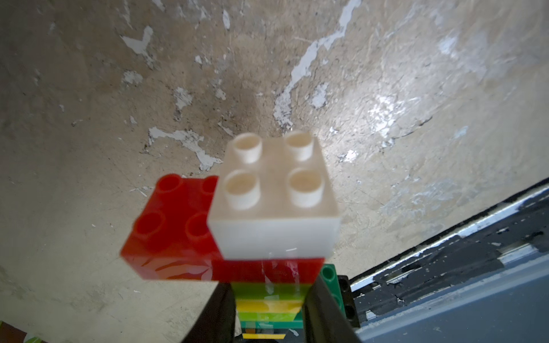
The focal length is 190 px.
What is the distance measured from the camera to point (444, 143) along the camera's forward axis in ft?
0.432

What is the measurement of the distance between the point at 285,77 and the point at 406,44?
0.230 ft

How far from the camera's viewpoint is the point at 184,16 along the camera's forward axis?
11.2 centimetres

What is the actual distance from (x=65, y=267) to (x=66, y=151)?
0.168m

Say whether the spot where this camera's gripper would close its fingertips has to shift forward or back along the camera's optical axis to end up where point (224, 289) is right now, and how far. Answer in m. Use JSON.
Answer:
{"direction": "back", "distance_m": 0.024}

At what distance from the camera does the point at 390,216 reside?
161 millimetres

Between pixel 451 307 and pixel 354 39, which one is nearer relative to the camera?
pixel 354 39

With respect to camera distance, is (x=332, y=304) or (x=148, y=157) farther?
(x=148, y=157)

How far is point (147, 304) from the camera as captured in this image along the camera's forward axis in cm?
25.6

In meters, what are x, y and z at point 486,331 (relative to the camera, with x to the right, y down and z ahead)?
(0.235, 0.167, 0.211)

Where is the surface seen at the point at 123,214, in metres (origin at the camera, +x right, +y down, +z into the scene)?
(-0.144, 0.042, 0.187)

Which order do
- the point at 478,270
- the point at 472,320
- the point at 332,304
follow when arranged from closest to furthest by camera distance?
the point at 332,304
the point at 478,270
the point at 472,320

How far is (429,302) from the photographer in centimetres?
20.1

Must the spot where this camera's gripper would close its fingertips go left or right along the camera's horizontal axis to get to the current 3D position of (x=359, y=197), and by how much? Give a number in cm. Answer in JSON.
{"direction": "right", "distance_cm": 7.0}

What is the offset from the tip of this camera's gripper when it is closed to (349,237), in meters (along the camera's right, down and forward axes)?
(0.070, 0.008, 0.080)

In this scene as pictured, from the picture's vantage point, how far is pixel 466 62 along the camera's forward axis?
0.110 meters

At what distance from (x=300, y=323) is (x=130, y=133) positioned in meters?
0.163

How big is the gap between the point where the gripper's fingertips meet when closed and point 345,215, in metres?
0.095

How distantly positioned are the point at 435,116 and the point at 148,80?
0.191 metres

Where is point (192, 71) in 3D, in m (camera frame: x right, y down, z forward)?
(-0.052, -0.059, 0.125)

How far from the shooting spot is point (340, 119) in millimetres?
130

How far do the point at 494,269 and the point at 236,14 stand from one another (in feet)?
0.949

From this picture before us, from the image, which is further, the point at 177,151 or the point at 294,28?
the point at 177,151

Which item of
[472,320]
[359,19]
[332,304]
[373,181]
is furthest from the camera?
[472,320]

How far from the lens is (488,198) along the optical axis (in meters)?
0.147

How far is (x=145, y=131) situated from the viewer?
147mm

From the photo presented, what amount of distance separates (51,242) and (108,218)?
0.308 feet
